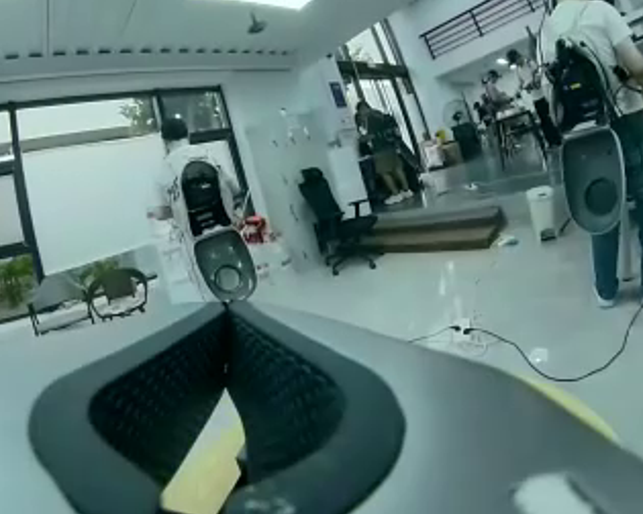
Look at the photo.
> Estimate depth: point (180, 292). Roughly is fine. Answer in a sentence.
The range from the camera to point (180, 292) is 264 cm.
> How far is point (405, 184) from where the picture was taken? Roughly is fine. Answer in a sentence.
From where the picture was taken, point (405, 184) is about 440 cm away.
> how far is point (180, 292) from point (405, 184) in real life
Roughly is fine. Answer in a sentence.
The distance separating point (405, 184) and point (180, 292) is roughly 328 cm.
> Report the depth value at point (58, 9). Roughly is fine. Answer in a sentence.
The depth of point (58, 9) is 117 cm.
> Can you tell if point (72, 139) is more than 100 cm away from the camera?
yes
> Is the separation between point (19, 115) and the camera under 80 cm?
no
